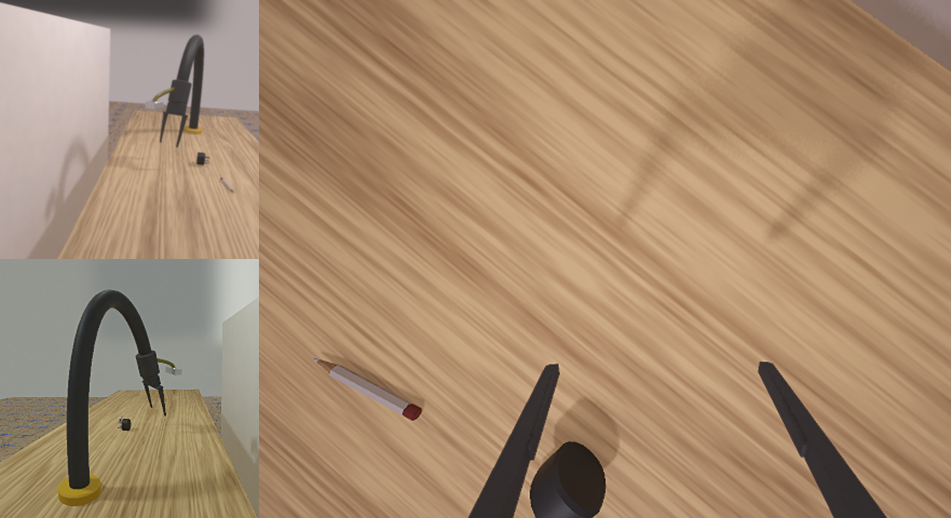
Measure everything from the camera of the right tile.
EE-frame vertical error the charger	10cm down
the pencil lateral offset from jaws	21cm left
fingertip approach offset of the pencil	7cm
